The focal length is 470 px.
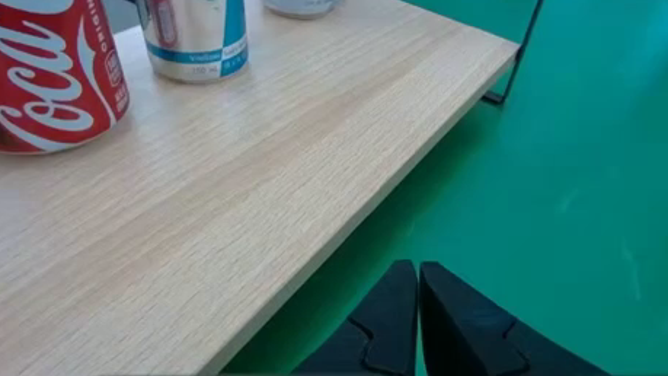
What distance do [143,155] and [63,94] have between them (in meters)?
0.039

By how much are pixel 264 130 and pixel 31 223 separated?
0.104m

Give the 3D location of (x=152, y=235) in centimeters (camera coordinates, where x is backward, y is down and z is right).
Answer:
(-18.5, 1.8, -6.9)

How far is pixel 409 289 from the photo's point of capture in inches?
3.44

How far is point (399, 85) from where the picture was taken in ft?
0.918

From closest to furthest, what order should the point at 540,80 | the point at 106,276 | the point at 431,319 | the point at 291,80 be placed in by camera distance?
the point at 431,319
the point at 106,276
the point at 291,80
the point at 540,80

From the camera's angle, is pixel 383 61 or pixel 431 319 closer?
pixel 431 319

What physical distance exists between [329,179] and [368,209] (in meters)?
0.022

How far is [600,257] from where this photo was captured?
0.257m

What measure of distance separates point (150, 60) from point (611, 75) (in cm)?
38.2

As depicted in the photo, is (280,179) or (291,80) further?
(291,80)

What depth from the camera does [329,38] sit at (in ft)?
1.036

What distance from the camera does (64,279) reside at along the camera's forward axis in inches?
6.61

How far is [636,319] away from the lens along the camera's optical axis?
0.226 meters

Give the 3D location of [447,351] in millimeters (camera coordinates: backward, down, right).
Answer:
(-77, 27, 19)

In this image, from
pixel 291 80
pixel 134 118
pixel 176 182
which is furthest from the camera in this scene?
pixel 291 80

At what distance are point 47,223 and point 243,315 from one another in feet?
0.283

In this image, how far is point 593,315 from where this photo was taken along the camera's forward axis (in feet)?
0.746

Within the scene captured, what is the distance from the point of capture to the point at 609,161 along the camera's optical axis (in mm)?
322

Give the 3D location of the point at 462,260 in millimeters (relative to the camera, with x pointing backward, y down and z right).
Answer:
(-249, 39, 69)

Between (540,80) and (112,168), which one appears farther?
(540,80)

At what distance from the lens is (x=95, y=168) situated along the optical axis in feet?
0.686

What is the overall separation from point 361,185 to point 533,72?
270mm
